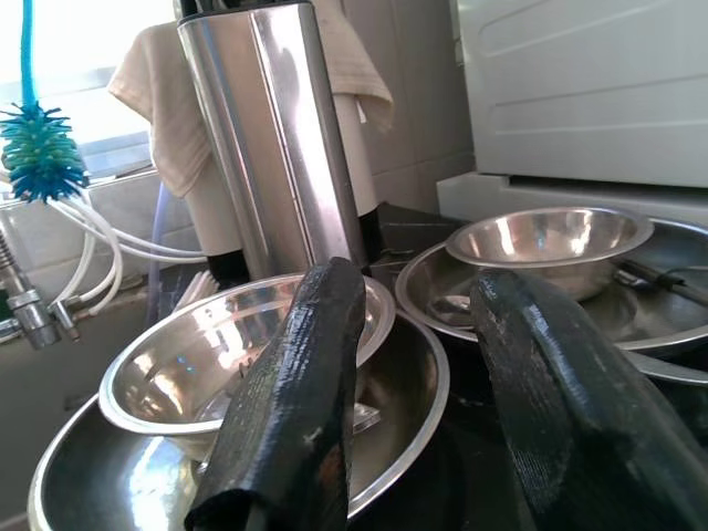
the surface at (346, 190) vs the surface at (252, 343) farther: The surface at (346, 190).
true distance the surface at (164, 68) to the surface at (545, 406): 18 inches.
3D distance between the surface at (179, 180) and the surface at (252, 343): 9 inches.
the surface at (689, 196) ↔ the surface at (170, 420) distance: 16 inches.
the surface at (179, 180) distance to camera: 17 inches.
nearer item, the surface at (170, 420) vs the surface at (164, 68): The surface at (170, 420).
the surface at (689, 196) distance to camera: 14 inches.
